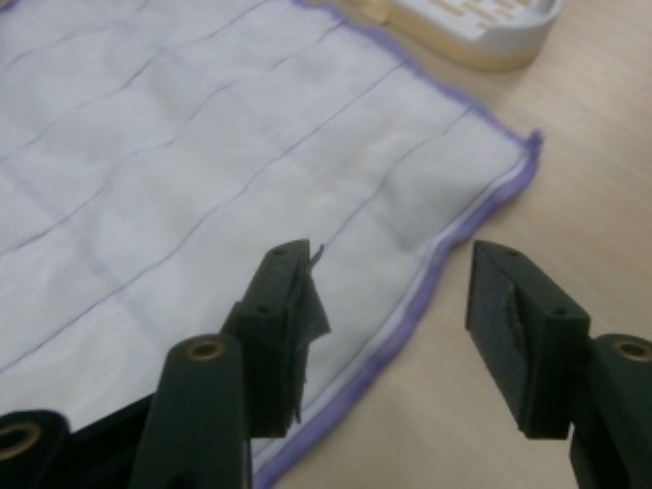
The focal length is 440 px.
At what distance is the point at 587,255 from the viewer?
6.95 inches

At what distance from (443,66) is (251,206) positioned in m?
0.13

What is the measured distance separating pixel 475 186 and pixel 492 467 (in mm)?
112

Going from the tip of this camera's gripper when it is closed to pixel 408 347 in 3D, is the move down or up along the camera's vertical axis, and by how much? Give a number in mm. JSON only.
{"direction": "down", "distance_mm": 30}

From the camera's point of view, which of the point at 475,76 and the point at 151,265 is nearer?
the point at 151,265

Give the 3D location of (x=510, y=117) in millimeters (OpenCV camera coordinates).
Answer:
(91, -63, 213)

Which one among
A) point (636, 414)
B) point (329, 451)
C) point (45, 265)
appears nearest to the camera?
point (636, 414)

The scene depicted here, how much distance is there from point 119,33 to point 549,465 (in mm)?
273

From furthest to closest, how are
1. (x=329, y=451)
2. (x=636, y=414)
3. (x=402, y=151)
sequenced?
(x=402, y=151)
(x=329, y=451)
(x=636, y=414)

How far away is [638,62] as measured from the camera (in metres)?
0.24

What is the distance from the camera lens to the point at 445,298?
167mm

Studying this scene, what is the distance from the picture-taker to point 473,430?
0.474ft

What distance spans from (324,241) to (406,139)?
6.6cm

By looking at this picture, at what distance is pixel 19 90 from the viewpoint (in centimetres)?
21.4

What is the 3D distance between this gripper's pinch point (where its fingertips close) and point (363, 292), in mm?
57

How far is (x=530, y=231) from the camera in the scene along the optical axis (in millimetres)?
182

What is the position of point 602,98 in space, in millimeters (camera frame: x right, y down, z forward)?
(144, -76, 221)

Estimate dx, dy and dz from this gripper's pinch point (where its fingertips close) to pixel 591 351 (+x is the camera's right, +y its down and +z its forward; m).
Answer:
(0.026, 0.010, -0.047)

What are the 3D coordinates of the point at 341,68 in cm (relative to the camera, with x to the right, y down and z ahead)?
(0.8, -9.0, 22.6)

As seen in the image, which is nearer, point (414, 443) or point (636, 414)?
point (636, 414)

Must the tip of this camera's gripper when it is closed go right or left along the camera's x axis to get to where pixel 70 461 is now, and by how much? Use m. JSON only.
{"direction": "left", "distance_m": 0.047}

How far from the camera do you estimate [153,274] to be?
17.0 centimetres

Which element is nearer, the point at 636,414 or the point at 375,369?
the point at 636,414

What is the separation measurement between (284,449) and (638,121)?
22.6cm

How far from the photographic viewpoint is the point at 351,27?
0.796 ft

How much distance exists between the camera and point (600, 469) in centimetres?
5.9

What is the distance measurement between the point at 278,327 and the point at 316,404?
0.280 feet
